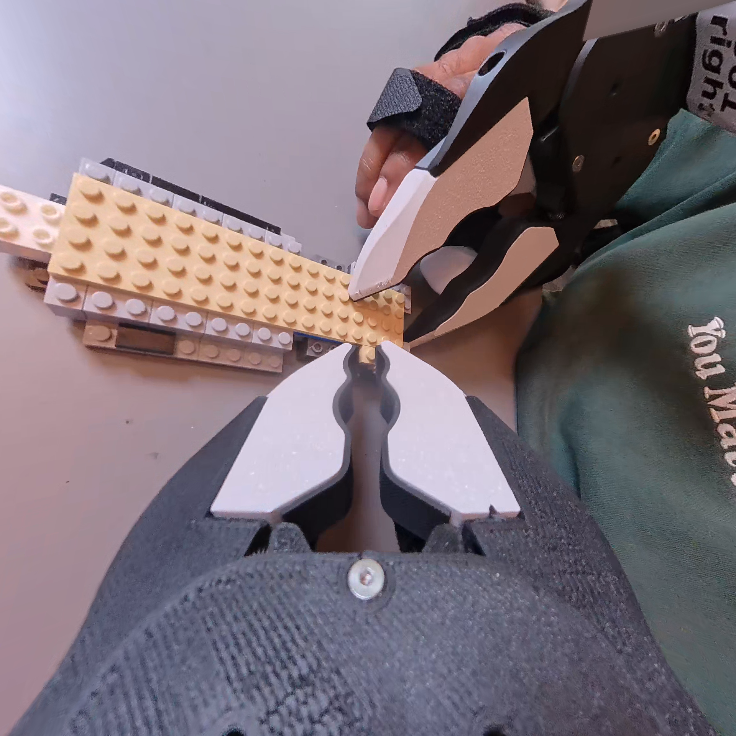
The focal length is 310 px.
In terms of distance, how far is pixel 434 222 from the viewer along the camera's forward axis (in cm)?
12.1

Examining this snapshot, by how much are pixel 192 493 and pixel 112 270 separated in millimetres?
73

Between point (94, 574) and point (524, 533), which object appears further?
point (94, 574)

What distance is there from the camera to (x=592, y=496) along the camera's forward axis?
0.639ft

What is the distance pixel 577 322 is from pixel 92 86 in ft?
0.99

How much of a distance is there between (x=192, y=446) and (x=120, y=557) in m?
0.06

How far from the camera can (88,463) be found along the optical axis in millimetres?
99

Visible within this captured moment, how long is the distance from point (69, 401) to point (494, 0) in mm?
504

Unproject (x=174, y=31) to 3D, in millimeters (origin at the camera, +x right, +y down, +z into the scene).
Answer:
(-84, -145, 133)

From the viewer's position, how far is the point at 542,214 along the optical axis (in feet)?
0.51

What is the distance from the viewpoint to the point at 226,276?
0.11 metres

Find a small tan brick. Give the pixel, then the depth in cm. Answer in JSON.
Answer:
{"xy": [367, 354], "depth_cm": 14.3}

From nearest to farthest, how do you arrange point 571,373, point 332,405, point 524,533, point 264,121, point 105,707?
1. point 105,707
2. point 524,533
3. point 332,405
4. point 264,121
5. point 571,373

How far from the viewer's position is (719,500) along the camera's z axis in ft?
0.52

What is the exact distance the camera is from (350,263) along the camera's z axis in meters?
0.17

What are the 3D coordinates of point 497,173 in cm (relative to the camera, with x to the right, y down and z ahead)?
(5.0, -7.5, 11.9)

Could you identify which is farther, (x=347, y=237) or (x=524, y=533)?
(x=347, y=237)

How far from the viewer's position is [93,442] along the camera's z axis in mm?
101
